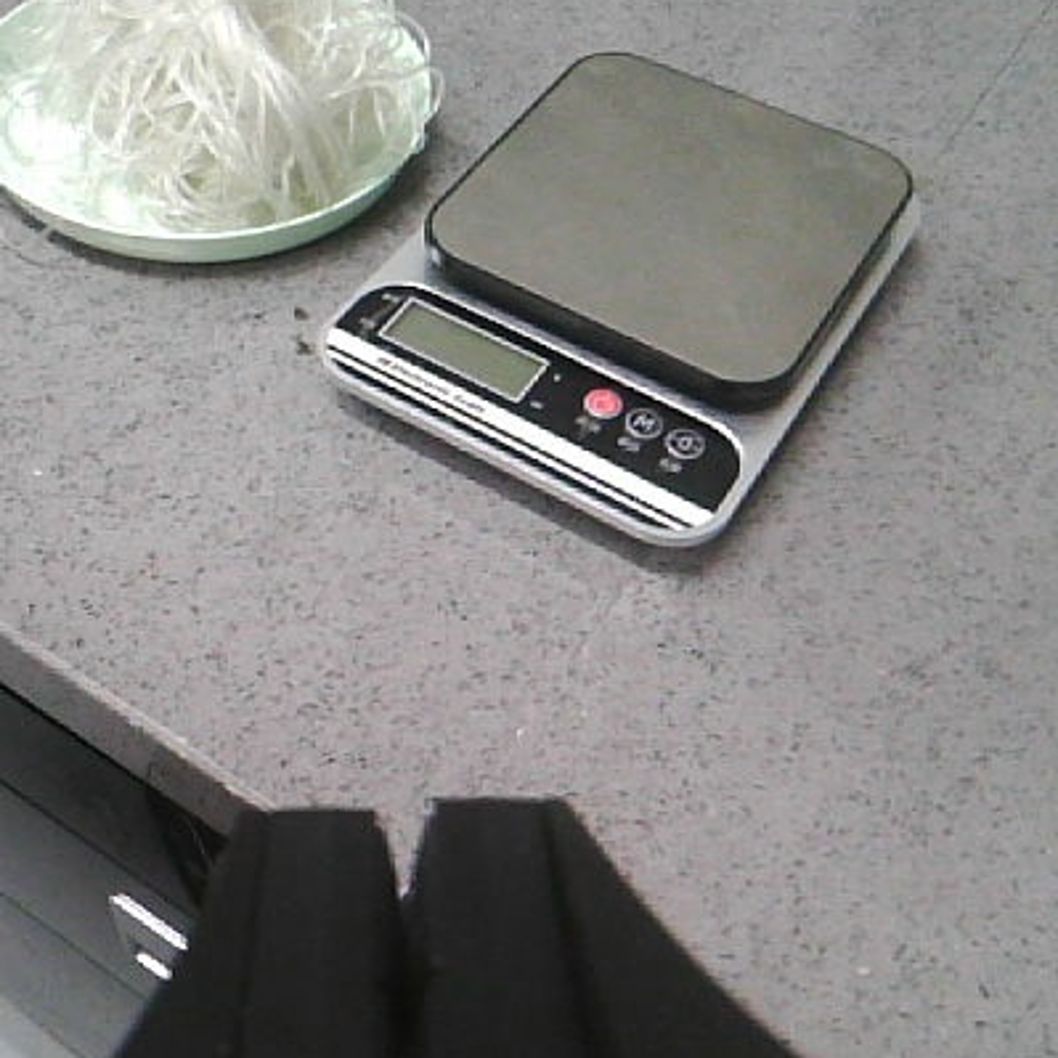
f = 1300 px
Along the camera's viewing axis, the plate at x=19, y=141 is 498 millimetres out.
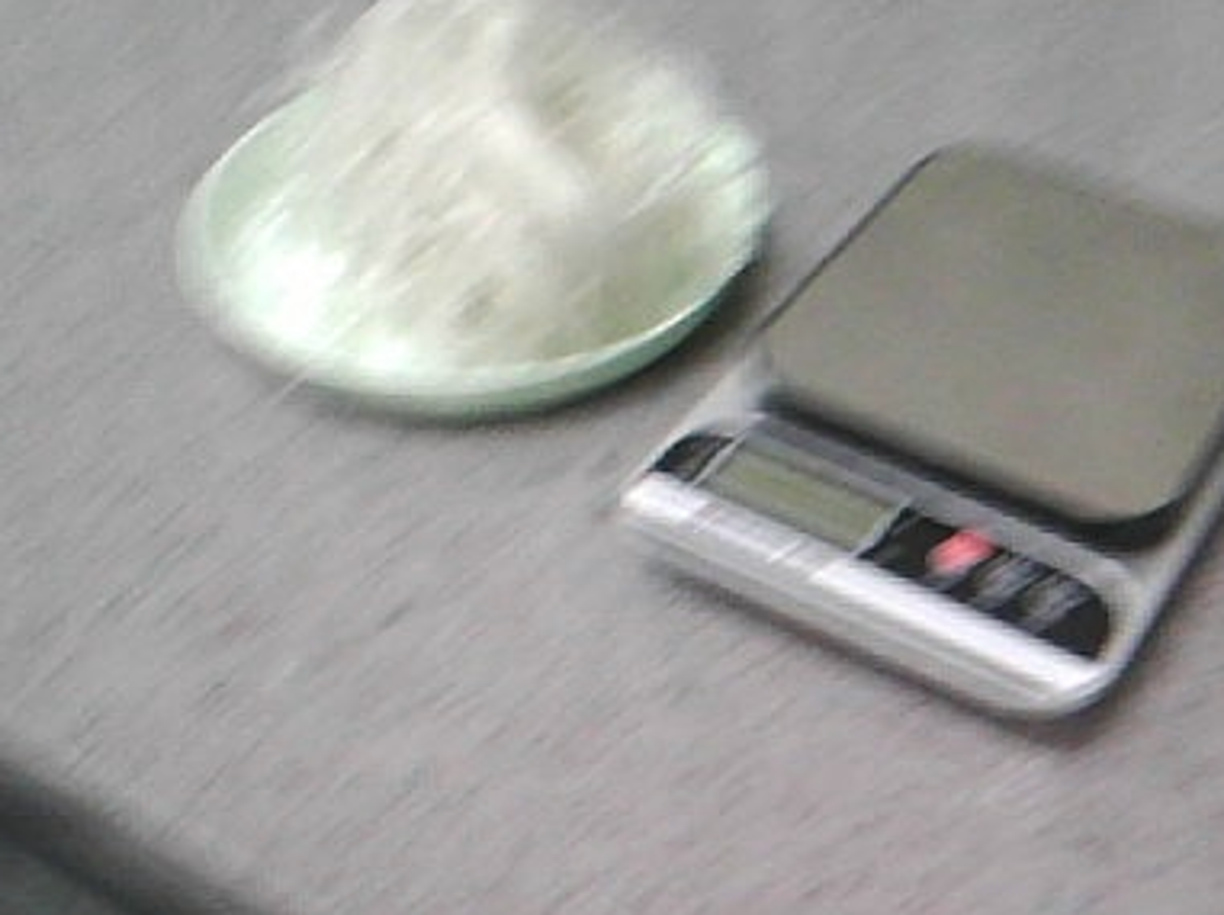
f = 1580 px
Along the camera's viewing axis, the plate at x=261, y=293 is 501 millimetres out.
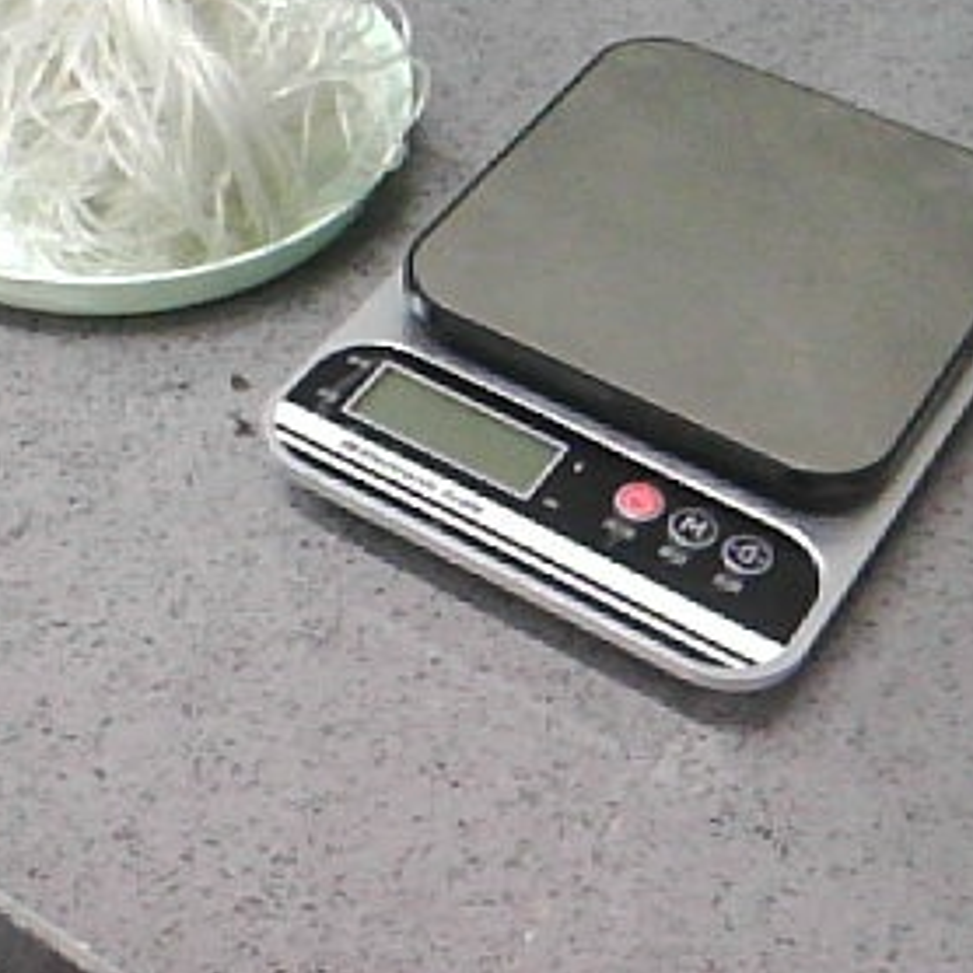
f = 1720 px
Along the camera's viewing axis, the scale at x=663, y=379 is 424 millimetres out.
